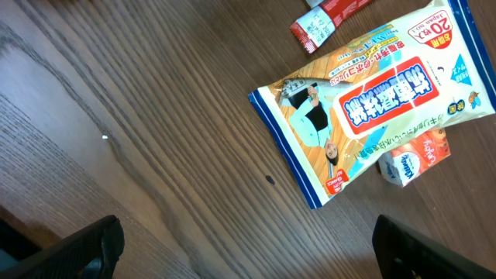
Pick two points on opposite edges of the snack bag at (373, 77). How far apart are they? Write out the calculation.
True size ≈ 11.2 cm
Opposite edges: (353, 40), (407, 141)
Size in pixels = √((407 - 353)² + (141 - 40)²) = 115 px
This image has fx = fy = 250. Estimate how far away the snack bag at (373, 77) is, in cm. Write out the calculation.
Depth = focal length × true size / size in pixels = 250 × 11.2 / 115 = 24.3 cm
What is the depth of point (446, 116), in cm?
23.5
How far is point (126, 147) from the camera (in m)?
0.237
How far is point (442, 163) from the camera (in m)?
0.313
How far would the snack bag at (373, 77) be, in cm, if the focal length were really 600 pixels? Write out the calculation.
Depth = focal length × true size / size in pixels = 600 × 11.2 / 115 = 58.4 cm
